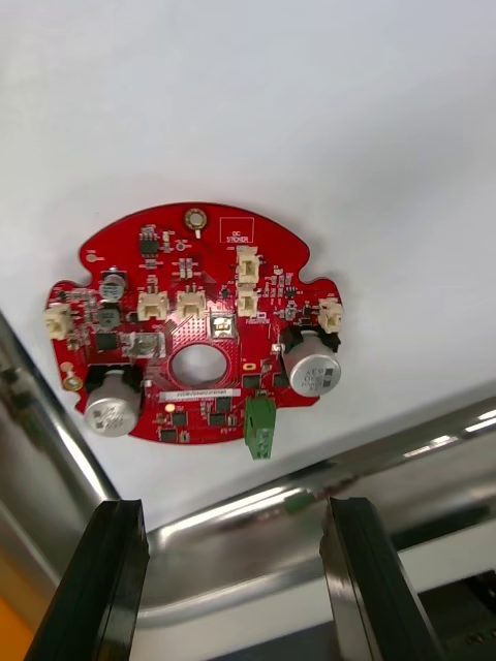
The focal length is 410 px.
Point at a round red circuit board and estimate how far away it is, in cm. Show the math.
Pixel: (196, 326)
Endpoints: (47, 303), (339, 347)
Size in the image = sqrt((339 - 47)**2 + (347 - 303)**2) = 295 px
True size ~ 9.0 cm
Depth = focal length * true size / size in the image = 410 * 9.0 / 295 = 12.5 cm
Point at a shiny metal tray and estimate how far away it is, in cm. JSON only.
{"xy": [310, 497], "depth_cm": 16.0}
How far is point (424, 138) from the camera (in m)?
0.12
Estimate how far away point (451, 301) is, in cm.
14.6
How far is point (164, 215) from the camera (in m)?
0.11
